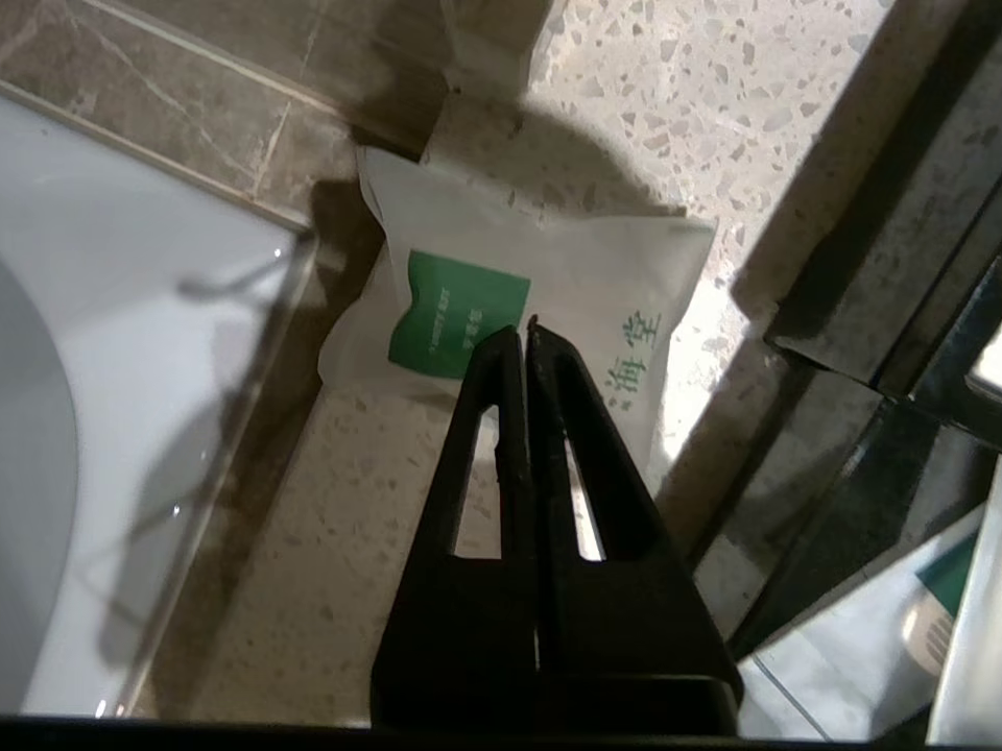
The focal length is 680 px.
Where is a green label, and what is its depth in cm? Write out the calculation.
Position in the image: (469, 298)
Endpoints: (442, 376), (471, 264)
Span in pixels = √((471 - 442)² + (376 - 264)²) = 116 px
Actual span ≈ 2.6 cm
Depth = focal length × actual span / span in pixels = 680 × 2.6 / 116 = 15.2 cm
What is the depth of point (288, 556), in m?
0.201
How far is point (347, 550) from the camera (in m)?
0.199
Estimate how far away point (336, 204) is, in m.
0.435
